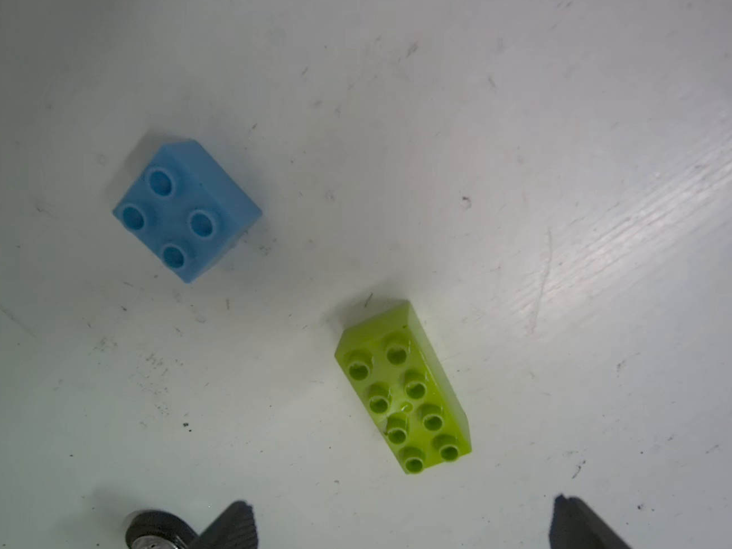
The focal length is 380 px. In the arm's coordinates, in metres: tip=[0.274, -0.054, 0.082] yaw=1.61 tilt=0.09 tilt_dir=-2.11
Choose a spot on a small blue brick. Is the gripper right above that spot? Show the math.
Small blue brick: at (184, 209)
Going straight down, the gripper lands at: (418, 388)
Error right in the picture ~ -0.077 m
Error up in the picture ~ 0.062 m
Picture right, in the arm's axes = (cos(yaw), sin(yaw)) = (cos(1.61), sin(1.61)) = (-0.039, 0.999)
Picture up, in the arm's axes = (-sin(yaw), cos(yaw)) = (-0.999, -0.039)
Move = error right * picture right + error up * picture up = -0.077 * (-0.039, 0.999) + 0.062 * (-0.999, -0.039) = (-0.059, -0.079) m
New position = tip + move = (0.274, -0.054) + (-0.059, -0.079) = (0.215, -0.133) m
Length of the move = sqrt((-0.059)**2 + (-0.079)**2) = 0.099 m
Lined up (within 0.02 m)? 0.099 >= 0.02, so no
